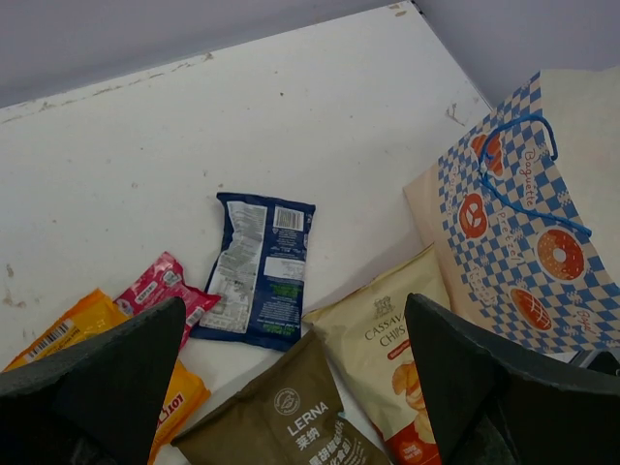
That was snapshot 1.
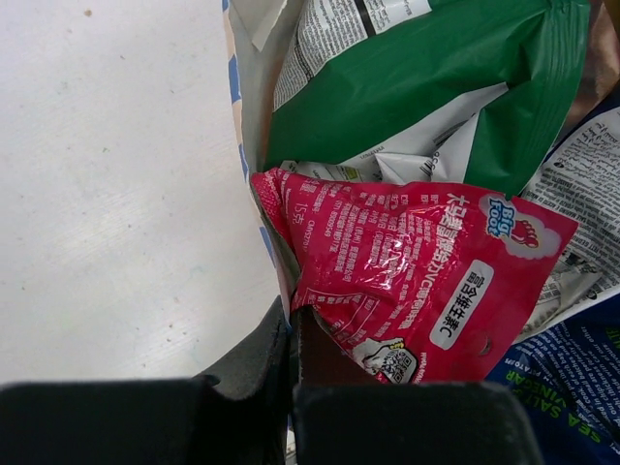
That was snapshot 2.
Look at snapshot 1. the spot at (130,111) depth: 50.6 cm
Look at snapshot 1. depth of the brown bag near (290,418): 37.8 cm
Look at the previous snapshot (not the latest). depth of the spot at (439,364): 10.9 cm
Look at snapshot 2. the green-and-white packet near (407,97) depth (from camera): 14.4 cm
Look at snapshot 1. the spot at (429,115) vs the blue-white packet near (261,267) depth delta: 19.2 cm
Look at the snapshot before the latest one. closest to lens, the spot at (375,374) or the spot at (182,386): the spot at (182,386)
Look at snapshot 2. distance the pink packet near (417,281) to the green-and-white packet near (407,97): 7.3 cm
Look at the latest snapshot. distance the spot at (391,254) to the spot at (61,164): 37.2 cm
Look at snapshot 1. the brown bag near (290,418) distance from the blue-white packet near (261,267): 18.0 cm
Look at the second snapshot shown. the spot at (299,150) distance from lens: 14.6 cm
